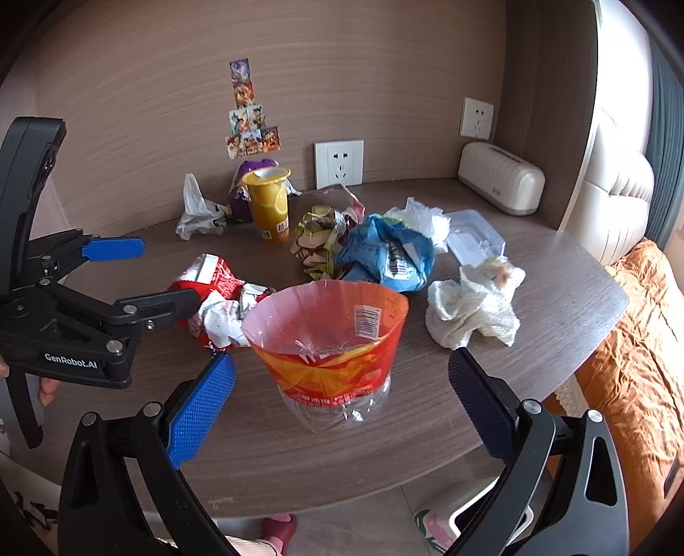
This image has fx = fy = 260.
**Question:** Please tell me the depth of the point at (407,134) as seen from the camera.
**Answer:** approx. 41.7 centimetres

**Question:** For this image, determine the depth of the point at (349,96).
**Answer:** approx. 34.6 centimetres

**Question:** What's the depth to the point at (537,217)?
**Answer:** approx. 40.0 centimetres

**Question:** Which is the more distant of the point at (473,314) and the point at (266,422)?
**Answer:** the point at (473,314)

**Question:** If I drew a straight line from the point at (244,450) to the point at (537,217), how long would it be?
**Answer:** approx. 57.5 centimetres

